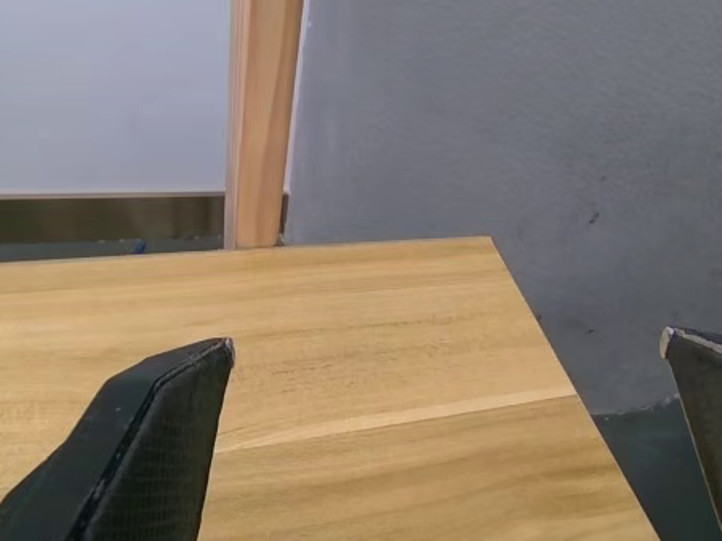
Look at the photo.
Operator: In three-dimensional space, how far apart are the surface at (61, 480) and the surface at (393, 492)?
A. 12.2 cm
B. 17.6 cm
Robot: B.
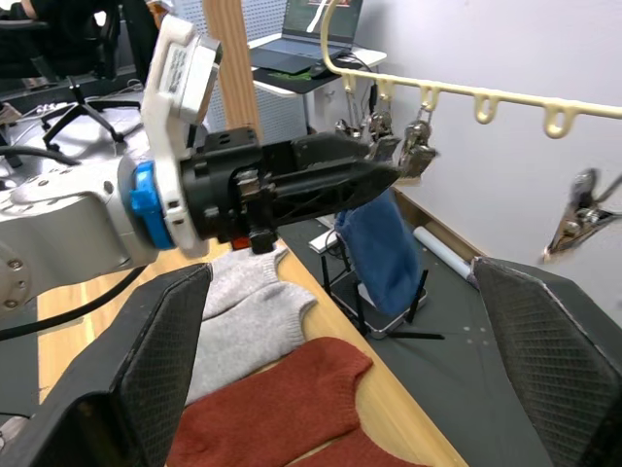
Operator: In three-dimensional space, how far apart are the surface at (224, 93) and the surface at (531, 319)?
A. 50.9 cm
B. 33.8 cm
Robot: A.
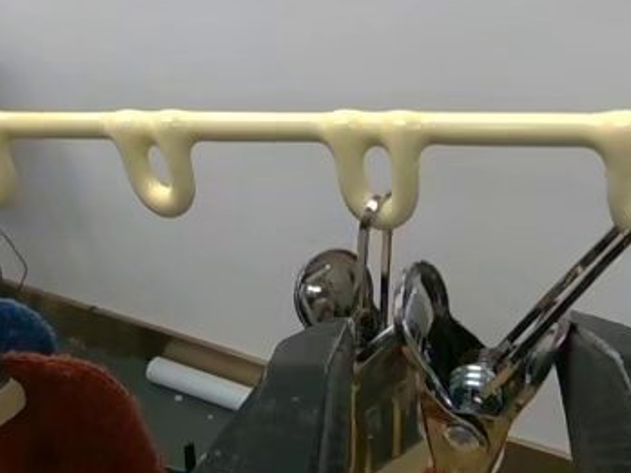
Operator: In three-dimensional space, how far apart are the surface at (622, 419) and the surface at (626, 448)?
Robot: 0.3 cm
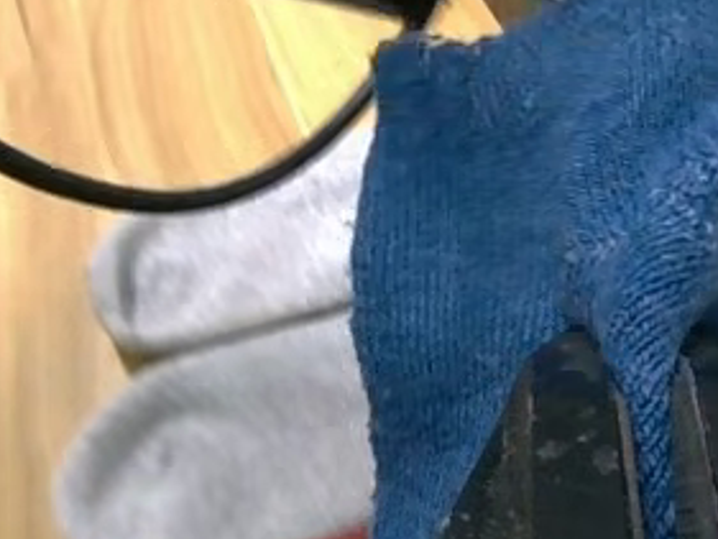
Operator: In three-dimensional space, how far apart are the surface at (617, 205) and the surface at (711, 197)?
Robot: 0.9 cm
